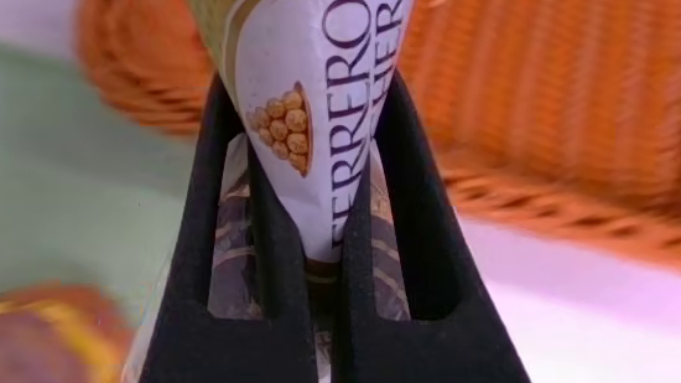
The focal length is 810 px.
How much distance separates the camera from pixel [648, 114]?
14.9 inches
How much distance separates the camera from pixel [63, 24]?
13.0 inches
How much distance separates the camera from pixel [546, 72]?
14.7 inches
How much distance separates the camera from pixel [364, 113]?
3.2 inches
How much distance separates the camera from pixel [118, 128]?
13.0 inches
How much distance separates the camera from pixel [679, 260]?
11.2 inches
How far is pixel [14, 96] from me, looking through this camera?
12.6 inches
Checking: how far is pixel [679, 260] from pixel [63, 24]?
9.9 inches
